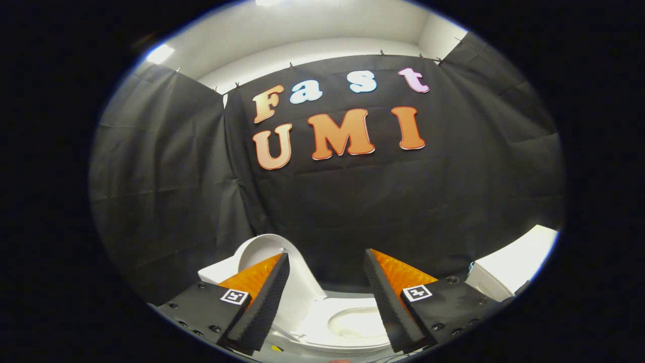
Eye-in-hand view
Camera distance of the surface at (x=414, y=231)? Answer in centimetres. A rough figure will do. I'd estimate 95 centimetres.
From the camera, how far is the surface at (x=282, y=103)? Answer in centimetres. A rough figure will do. Roughly 114 centimetres from the viewpoint.
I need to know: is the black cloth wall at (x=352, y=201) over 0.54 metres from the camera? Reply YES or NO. YES.
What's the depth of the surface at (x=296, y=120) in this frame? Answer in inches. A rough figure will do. The depth is 43 inches.
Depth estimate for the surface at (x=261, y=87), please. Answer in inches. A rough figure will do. The depth is 48 inches.
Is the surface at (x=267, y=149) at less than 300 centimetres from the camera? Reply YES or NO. YES.
